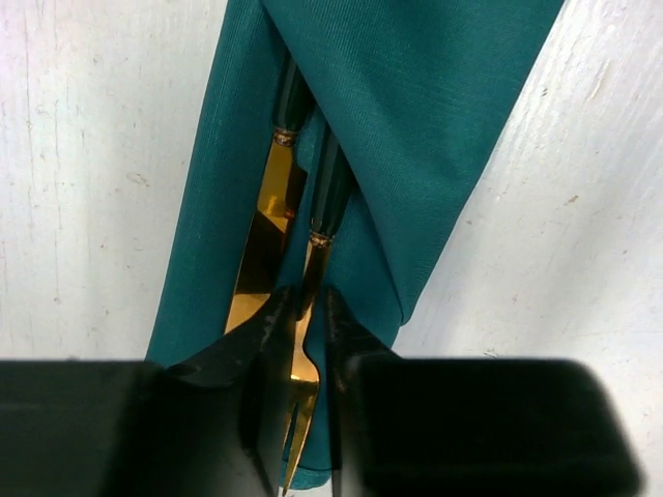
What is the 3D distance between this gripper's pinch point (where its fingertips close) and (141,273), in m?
0.07

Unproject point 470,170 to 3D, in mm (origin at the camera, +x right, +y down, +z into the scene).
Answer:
(46, -25, 125)

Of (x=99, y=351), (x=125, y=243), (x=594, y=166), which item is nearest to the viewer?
(x=594, y=166)

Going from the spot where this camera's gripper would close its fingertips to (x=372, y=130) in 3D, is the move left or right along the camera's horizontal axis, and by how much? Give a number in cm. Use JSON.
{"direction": "right", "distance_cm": 1.9}

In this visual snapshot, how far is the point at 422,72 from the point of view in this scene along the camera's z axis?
113 mm

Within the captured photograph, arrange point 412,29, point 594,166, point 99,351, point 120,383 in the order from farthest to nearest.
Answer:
point 99,351 → point 594,166 → point 412,29 → point 120,383

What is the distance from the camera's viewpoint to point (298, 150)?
0.424ft

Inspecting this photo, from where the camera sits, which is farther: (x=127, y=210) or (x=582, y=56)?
(x=127, y=210)

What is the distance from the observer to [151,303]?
16.8cm

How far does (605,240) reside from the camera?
142 millimetres

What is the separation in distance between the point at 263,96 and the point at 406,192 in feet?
0.17

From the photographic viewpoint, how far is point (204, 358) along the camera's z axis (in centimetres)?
8.2

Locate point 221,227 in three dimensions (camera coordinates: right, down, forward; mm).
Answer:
(-34, -8, 135)

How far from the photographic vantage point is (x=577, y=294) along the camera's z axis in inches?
5.93

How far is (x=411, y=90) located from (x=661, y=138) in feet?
0.28

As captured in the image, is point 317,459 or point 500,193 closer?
point 500,193

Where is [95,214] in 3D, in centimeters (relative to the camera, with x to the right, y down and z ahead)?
(-8.7, -1.4, 15.4)

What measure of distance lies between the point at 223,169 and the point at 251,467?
84mm

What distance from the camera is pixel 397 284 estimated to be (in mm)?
139

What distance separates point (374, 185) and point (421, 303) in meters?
0.06

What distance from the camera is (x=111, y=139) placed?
0.466 ft

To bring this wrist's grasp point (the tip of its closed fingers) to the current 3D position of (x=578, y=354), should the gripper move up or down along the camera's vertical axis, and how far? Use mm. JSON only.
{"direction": "down", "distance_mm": 24}

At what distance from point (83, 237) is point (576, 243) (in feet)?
0.60

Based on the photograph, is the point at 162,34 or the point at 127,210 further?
the point at 127,210

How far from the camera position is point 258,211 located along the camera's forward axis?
0.14 metres

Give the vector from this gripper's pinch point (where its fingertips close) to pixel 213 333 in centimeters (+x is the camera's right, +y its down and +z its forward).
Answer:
(-3.5, 1.3, 0.1)
